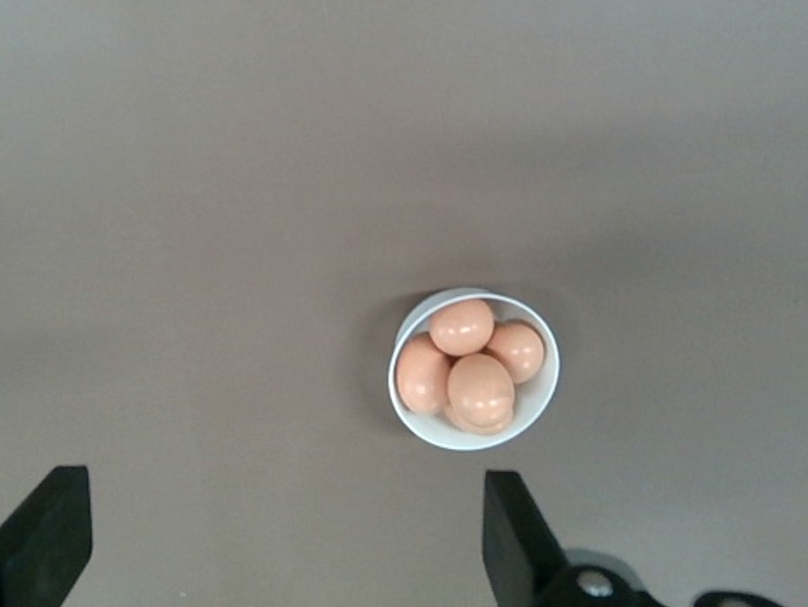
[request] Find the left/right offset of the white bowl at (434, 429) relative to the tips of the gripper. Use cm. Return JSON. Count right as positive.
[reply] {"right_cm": 8.1}
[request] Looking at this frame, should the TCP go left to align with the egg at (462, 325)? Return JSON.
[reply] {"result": false}
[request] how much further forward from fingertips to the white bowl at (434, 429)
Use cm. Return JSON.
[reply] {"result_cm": 29.3}
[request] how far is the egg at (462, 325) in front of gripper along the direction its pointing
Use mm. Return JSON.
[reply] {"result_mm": 274}
